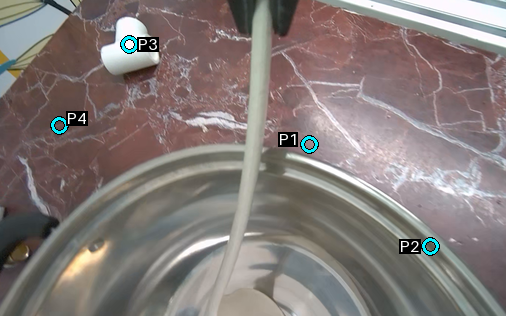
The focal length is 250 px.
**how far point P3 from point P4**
15.0cm.

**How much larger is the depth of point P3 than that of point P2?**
22.1cm.

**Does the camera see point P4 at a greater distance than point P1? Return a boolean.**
True

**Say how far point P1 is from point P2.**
15.9cm.

